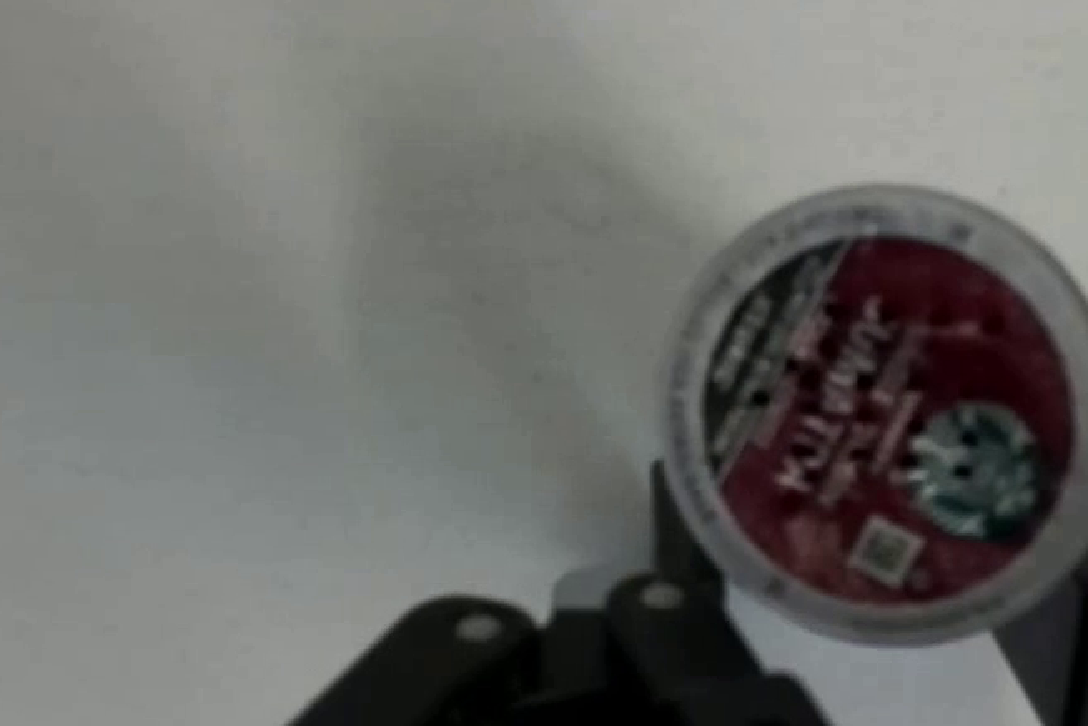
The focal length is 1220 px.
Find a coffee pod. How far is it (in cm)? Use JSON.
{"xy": [892, 413], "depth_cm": 12.7}
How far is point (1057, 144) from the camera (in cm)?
18.2
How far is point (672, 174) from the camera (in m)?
0.185
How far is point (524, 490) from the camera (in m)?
0.180
